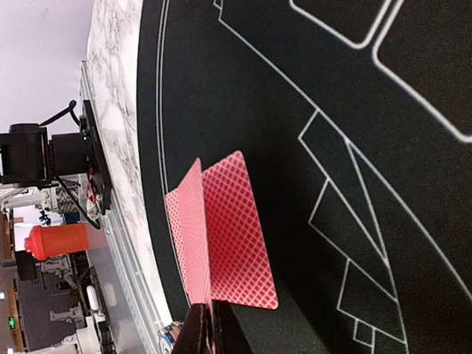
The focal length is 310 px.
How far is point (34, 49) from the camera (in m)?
0.49
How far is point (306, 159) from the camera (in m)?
0.09
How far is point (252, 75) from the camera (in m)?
0.11
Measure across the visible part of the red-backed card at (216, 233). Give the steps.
Actual span ≈ 6.2 cm
Edges: (202, 174), (233, 303)
Apparent span = √((233 - 202)² + (303 - 174)²) = 133 px
